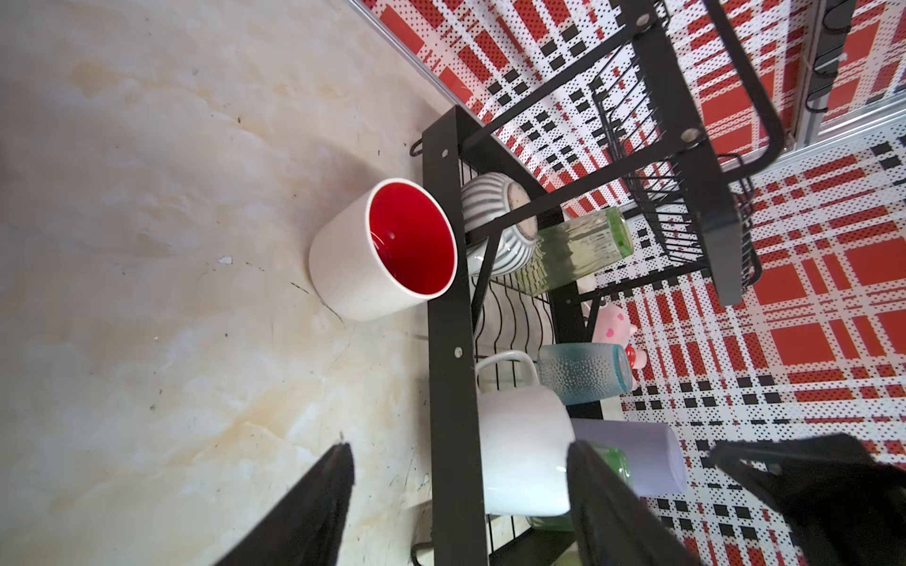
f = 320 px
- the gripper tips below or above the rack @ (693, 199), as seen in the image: below
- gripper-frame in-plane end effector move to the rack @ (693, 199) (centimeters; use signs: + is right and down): [14, -4]
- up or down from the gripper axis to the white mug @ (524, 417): down
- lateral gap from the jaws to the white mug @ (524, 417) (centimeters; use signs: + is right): 5
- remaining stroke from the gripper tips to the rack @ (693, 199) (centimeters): 12
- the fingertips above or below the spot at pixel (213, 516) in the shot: above
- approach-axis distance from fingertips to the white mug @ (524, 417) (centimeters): 11
